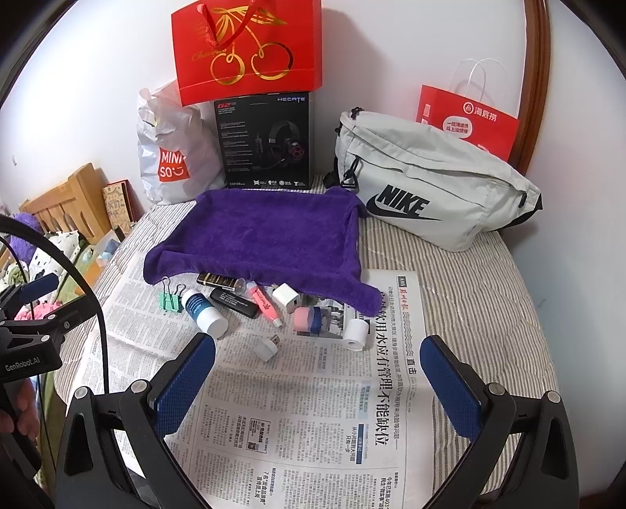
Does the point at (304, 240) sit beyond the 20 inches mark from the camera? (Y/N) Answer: N
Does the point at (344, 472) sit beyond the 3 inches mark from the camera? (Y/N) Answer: Y
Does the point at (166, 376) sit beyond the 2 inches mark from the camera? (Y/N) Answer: Y
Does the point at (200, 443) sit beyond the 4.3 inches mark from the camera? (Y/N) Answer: Y
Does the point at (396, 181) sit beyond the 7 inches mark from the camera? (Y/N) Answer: Y
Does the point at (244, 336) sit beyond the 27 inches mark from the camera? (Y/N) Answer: N
